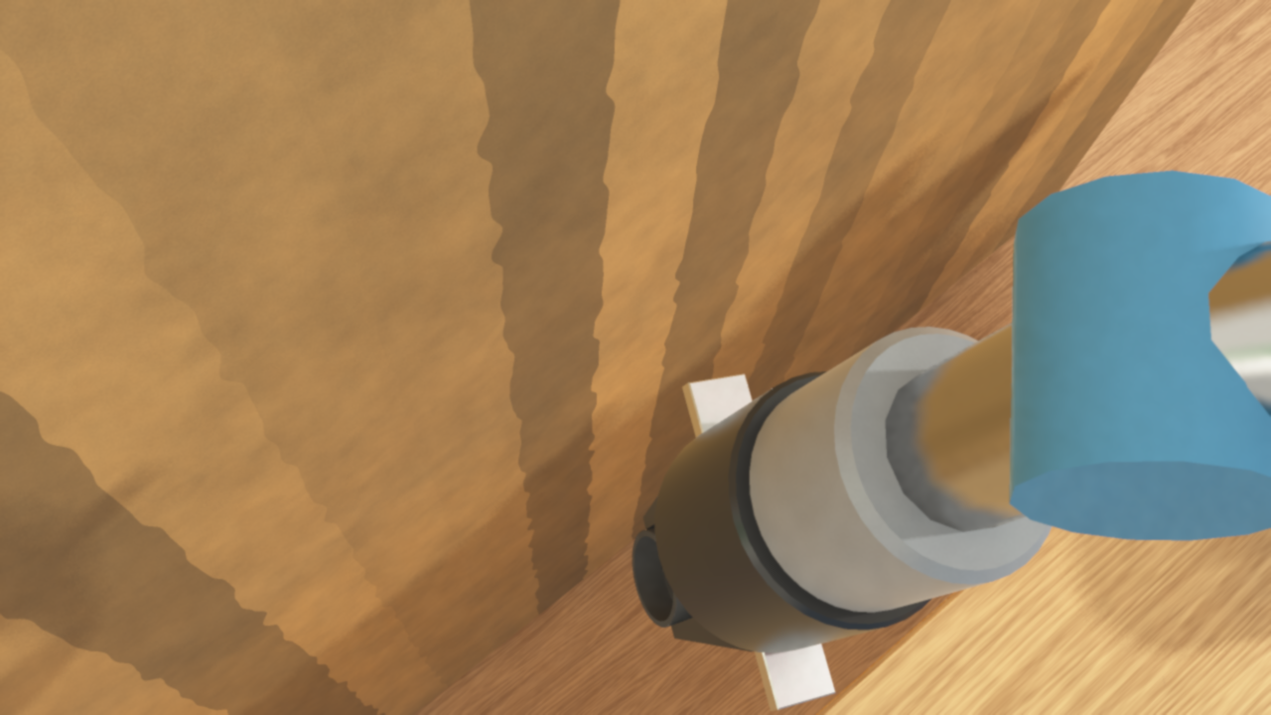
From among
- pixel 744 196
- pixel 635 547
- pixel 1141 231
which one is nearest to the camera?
pixel 1141 231

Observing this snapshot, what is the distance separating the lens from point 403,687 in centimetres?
114.6

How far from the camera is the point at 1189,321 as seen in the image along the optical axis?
0.252 metres

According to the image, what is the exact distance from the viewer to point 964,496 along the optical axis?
0.314m

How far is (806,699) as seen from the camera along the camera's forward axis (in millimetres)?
426

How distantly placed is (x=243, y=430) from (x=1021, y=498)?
33.9 centimetres

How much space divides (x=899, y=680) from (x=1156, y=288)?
1.446 ft

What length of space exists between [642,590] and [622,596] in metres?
0.832

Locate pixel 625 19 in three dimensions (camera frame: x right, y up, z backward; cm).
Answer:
(-0.4, 11.9, -46.8)

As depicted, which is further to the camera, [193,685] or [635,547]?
[193,685]

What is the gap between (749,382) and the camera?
44.50 inches

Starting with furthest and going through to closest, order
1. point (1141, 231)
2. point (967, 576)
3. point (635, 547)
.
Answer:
point (635, 547)
point (967, 576)
point (1141, 231)

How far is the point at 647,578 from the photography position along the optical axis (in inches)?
20.55

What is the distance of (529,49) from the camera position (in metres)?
0.439

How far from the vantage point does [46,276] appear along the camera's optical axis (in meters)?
0.359

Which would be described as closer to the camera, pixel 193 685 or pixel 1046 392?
pixel 1046 392

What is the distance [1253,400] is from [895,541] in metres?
0.101

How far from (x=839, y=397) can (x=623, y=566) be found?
103.6 cm

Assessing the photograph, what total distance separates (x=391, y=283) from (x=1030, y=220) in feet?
0.935

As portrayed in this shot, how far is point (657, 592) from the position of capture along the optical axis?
0.521 m

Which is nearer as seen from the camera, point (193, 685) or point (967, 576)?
point (967, 576)

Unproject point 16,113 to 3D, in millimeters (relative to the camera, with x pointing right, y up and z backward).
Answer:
(-142, 56, -304)

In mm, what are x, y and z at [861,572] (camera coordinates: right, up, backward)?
(59, -56, -343)
